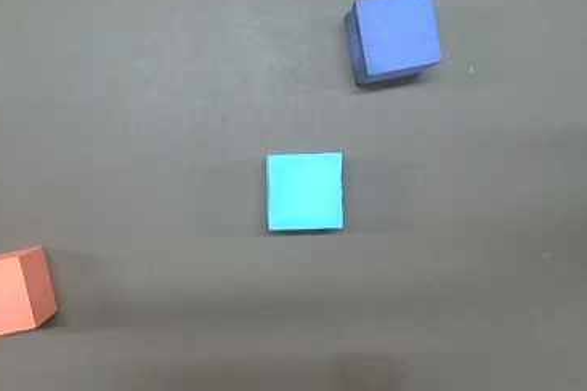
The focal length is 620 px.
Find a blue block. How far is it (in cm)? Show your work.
Pixel: (388, 28)
Opposite edges: (348, 43), (436, 27)
Size in pixels = sqrt((436 - 348)^2 + (43 - 27)^2) = 89 px
Physical size: about 7.0 cm
Depth = focal length * physical size / size in pixels = 620 * 7.0 / 89 = 48.8 cm
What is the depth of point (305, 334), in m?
0.575
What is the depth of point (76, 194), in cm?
56.3
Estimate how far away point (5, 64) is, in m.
0.550
